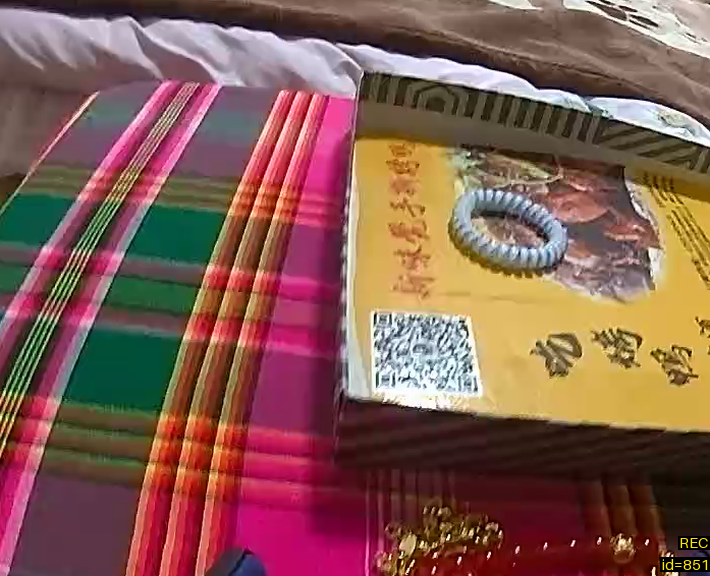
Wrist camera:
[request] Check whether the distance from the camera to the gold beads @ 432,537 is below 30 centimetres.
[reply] yes
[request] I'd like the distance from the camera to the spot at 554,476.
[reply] approximately 19.4 centimetres
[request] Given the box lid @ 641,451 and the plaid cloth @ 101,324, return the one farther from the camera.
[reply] the plaid cloth
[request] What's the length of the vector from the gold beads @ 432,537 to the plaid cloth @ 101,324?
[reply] approximately 14.3 centimetres
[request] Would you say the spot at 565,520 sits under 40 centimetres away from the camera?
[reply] yes
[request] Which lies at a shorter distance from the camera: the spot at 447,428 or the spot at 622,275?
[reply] the spot at 447,428
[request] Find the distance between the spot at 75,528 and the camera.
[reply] approximately 16.4 centimetres
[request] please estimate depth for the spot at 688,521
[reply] approximately 18.7 centimetres
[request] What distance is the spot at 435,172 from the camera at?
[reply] approximately 32.5 centimetres
